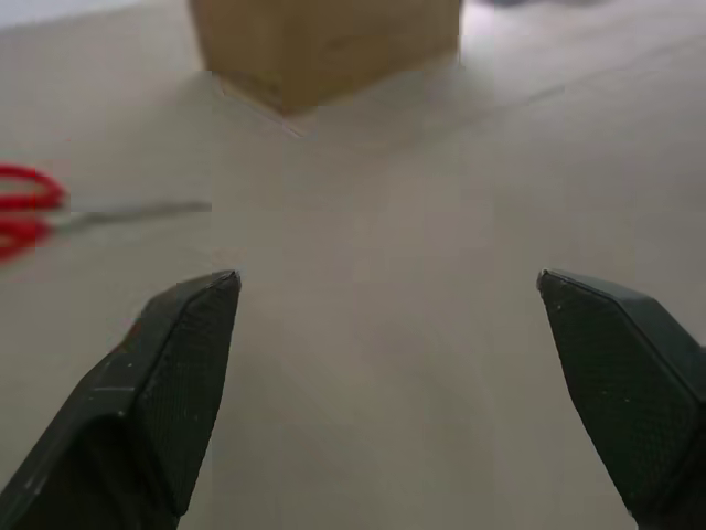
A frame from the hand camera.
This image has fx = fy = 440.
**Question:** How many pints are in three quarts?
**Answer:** Six pints

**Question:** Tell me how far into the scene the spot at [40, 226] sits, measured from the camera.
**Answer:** Approximately 24.9 cm.

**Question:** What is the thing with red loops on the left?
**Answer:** It's a pair of scissors.

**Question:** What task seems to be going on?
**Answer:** Probably reaching to pick something up

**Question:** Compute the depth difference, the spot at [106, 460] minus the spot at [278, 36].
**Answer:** Approximately -25.3 cm.

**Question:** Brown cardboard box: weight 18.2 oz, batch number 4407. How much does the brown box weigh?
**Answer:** The brown box weighs 18.2 oz.

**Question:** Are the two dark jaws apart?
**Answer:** Yes, they're wide open

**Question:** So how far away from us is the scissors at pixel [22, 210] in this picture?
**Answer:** 25.4 cm.

